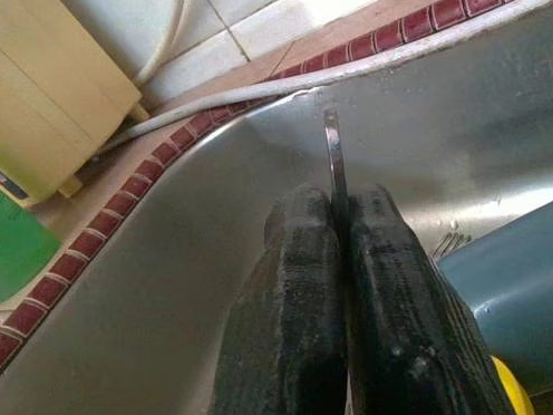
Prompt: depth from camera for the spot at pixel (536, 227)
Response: 20.4 cm.

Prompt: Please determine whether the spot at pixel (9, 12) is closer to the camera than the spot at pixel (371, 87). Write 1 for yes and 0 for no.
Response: 0

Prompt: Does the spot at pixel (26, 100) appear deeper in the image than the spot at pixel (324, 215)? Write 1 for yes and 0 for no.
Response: 1

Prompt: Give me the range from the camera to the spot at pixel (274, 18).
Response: 36.3 cm.

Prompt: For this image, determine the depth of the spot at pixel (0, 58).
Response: 34.4 cm.

